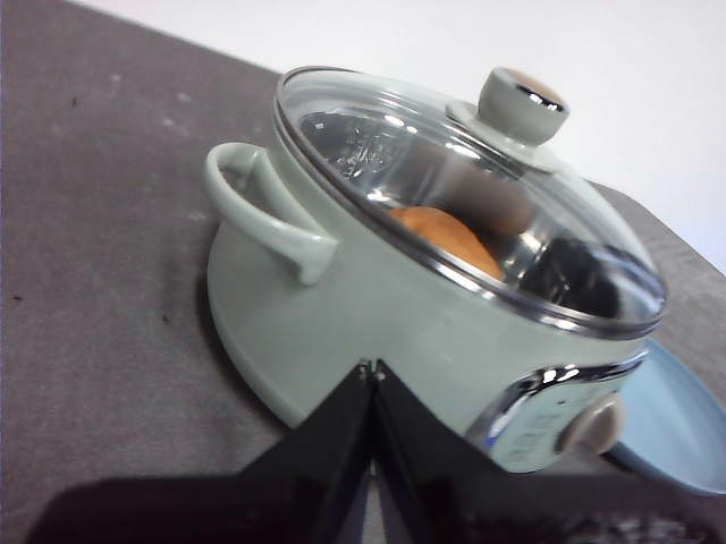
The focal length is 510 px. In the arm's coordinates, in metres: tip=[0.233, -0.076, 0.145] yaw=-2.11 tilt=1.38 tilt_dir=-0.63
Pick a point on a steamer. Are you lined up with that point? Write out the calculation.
Steamer: at (363, 329)
Going straight down, the gripper lands: below the picture
Error right in the picture ≈ 0.015 m
Error up in the picture ≈ 0.072 m
Picture right, in the arm's axes = (cos(yaw), sin(yaw)) = (cos(-2.11), sin(-2.11)) = (-0.513, -0.858)
Picture up, in the arm's axes = (-sin(yaw), cos(yaw)) = (0.858, -0.513)
Move = error right × picture right + error up × picture up = 0.015 × (-0.513, -0.858) + 0.072 × (0.858, -0.513) = (0.054, -0.050) m
Target = tip + move = (0.233, -0.076) + (0.054, -0.050) = (0.287, -0.126) m
Distance to move = √(0.054² + (-0.050)²) = 0.074 m
Lined up (within 0.02 m)? 0.074 ≥ 0.02, so no
